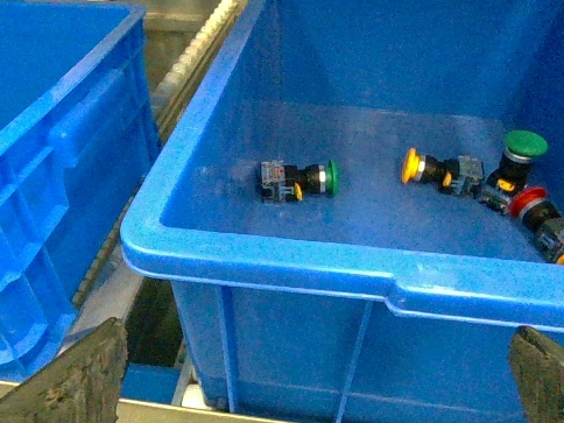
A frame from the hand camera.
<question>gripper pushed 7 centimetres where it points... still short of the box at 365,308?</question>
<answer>yes</answer>
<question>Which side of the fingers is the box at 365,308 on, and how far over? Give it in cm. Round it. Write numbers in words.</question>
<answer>right by three centimetres</answer>
